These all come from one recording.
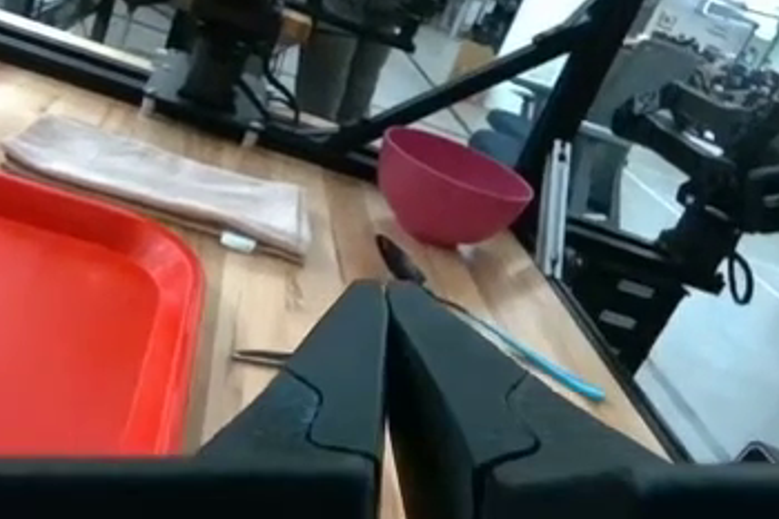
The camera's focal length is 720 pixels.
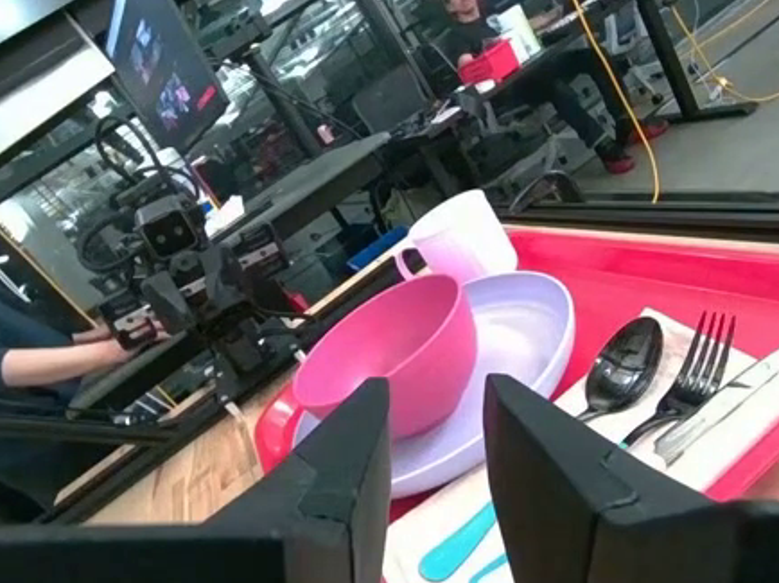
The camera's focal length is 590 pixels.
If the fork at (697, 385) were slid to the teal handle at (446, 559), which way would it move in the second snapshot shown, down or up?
Down.

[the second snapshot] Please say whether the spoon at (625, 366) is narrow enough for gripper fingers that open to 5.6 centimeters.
Yep.

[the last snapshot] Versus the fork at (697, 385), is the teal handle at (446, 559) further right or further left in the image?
Left.

